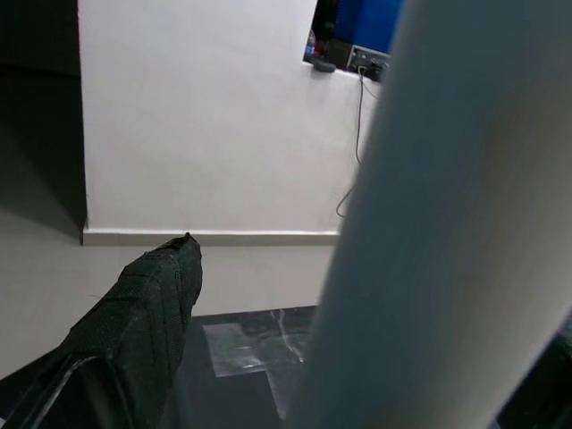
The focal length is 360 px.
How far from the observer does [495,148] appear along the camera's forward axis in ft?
0.129

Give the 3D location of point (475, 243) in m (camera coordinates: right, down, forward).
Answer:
(0.022, 0.004, 0.042)

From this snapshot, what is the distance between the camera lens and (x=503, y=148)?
39 mm

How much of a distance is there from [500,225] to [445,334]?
16mm

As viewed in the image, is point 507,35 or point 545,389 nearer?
point 507,35

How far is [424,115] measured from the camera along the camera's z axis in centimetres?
4.2

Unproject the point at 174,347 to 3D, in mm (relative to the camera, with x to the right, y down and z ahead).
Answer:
(-26, 31, 80)

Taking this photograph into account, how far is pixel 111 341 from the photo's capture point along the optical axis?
0.061 metres

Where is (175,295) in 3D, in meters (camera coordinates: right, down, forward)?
(-0.026, 0.020, 0.083)

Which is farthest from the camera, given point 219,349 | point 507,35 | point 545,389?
point 219,349

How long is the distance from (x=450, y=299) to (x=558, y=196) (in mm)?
17

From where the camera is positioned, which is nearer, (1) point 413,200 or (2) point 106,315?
(1) point 413,200

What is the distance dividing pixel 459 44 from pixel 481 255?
2.4 cm

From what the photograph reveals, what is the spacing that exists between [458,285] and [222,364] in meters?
0.341

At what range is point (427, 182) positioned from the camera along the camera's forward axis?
0.141 ft

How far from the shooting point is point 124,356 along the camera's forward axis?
0.063 m

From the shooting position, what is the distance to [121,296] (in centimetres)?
7.2

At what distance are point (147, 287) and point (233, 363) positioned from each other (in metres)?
0.306

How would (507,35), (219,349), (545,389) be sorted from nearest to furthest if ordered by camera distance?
(507,35)
(545,389)
(219,349)

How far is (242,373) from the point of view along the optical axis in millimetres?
342

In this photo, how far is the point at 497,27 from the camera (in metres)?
0.037

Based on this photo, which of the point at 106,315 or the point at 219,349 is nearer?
the point at 106,315
